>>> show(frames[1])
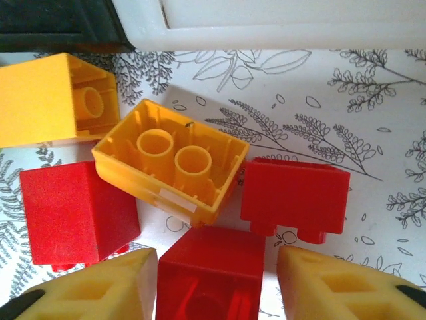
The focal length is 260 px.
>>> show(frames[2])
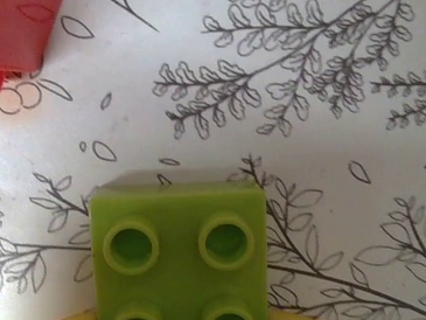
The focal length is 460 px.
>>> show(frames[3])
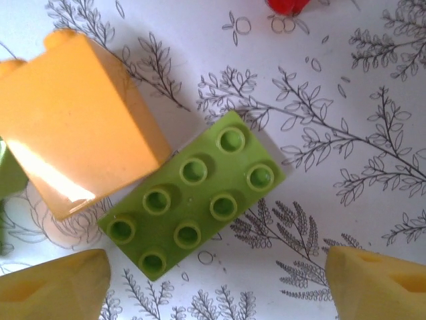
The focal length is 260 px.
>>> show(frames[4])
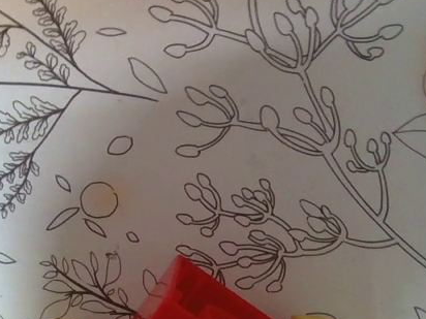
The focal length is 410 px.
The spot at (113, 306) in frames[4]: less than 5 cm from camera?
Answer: No
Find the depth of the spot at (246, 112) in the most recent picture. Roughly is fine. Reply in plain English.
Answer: That's 9 cm.
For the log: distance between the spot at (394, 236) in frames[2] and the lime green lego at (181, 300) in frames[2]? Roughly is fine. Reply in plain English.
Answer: It's about 5 cm.
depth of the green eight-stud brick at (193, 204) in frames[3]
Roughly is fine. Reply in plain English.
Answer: Roughly 9 cm from the viewpoint.
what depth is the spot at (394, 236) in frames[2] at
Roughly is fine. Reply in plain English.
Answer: About 10 cm.
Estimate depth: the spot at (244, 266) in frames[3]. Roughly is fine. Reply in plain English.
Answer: 11 cm from the camera.
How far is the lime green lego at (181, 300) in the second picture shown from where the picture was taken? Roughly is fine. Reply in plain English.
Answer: Looks like 8 cm.
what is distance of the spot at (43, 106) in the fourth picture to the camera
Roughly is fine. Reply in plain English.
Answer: Depth: 9 cm.
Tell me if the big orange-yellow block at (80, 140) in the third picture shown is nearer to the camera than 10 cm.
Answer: Yes
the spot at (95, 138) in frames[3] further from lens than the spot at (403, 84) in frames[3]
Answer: No
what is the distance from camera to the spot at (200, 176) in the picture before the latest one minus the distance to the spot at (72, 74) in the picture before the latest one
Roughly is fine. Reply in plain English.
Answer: Just about 3 cm.
